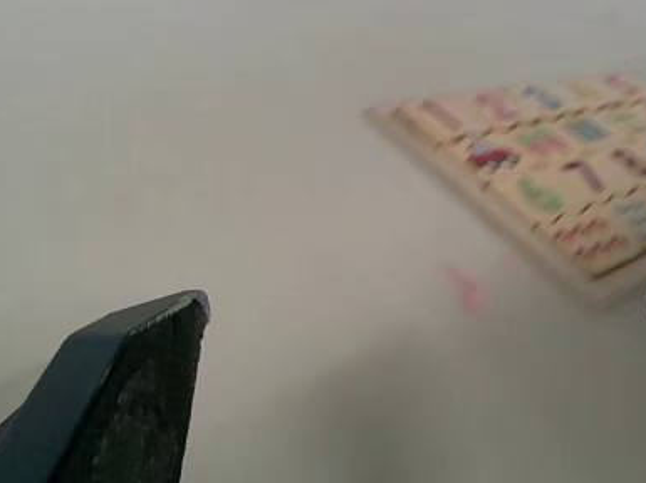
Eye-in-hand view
At what distance from the camera does the spot at <482, 200> appear?
A. 119 mm
B. 253 mm
B

What's the camera's distance to the spot at <168, 393>?
A. 87 mm
B. 162 mm
A

Distance, the spot at <482, 200> to the spot at <416, 247>?
A. 25 mm
B. 143 mm
C. 45 mm
D. 80 mm
C

